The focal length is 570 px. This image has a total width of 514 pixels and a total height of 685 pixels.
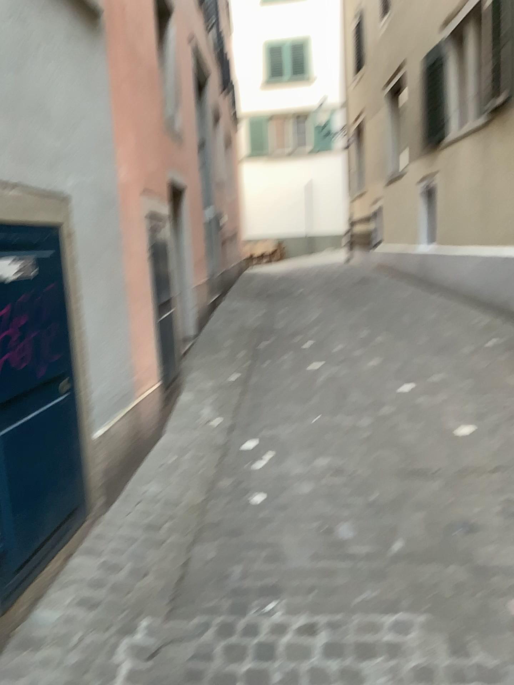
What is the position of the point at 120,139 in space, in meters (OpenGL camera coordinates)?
(-0.71, 1.04, -2.97)

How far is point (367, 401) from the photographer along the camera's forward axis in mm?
4090

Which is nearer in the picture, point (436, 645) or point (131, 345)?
point (436, 645)

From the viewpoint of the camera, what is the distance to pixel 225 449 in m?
3.43

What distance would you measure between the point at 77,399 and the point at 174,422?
1.42 metres

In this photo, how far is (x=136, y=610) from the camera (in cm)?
208

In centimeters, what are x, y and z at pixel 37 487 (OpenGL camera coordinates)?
(-79, -53, -207)

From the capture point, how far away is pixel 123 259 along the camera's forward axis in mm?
3016

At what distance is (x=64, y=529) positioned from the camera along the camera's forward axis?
227 cm

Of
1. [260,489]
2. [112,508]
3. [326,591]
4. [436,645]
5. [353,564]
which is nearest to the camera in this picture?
[436,645]

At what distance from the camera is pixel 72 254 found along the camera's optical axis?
2.41 metres

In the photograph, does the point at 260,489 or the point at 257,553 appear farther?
the point at 260,489

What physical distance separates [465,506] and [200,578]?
1.26 m

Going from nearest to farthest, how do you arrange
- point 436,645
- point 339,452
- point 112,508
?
point 436,645 < point 112,508 < point 339,452

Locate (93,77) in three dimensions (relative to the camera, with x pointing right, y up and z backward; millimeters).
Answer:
(-769, 1231, -2686)

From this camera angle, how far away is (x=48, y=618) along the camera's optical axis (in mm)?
2002

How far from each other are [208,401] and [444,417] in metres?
1.66

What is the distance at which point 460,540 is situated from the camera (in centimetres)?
239

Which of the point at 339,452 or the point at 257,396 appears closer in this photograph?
the point at 339,452

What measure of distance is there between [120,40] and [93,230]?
113 cm

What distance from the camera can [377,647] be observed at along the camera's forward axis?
1.86m

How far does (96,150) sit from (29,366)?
1200mm

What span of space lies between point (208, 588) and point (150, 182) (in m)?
2.54
